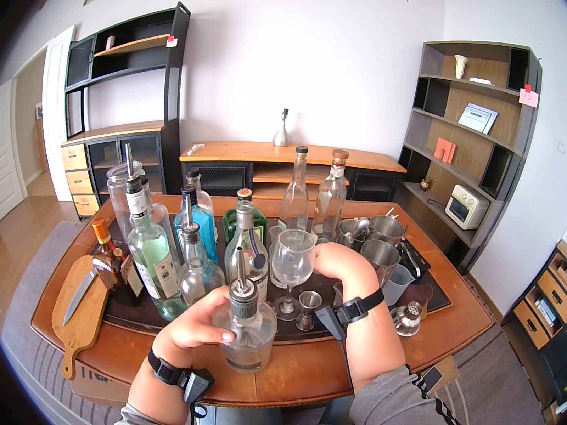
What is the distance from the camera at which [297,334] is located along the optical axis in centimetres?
41.1

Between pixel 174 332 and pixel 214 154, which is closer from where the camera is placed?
pixel 174 332

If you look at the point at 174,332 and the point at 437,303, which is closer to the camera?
the point at 174,332

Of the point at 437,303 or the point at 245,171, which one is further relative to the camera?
the point at 245,171

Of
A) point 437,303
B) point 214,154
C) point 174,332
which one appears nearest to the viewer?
point 174,332

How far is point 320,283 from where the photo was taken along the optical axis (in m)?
0.531

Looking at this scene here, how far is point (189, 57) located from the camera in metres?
1.338

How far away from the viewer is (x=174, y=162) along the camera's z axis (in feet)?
5.144

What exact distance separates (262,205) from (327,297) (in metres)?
0.442

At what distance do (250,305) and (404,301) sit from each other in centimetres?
44.2

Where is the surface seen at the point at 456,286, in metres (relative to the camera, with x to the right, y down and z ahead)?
(0.550, 0.247, 0.507)

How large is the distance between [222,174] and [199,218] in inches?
43.14

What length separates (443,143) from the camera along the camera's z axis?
58.44 inches

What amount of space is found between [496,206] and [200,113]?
2434mm

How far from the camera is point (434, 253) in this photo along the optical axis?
0.646m

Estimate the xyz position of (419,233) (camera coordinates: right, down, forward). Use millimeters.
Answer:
(542, 88, 747)

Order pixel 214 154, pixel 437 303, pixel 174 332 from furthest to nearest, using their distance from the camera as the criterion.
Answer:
pixel 214 154
pixel 437 303
pixel 174 332

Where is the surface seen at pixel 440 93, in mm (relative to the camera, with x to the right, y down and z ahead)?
(1451, -1132, 1429)

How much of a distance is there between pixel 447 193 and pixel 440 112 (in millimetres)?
814

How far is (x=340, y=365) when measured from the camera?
1.125 ft

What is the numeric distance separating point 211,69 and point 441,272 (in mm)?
1971

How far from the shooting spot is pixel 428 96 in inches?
57.59

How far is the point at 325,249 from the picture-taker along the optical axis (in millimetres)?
382
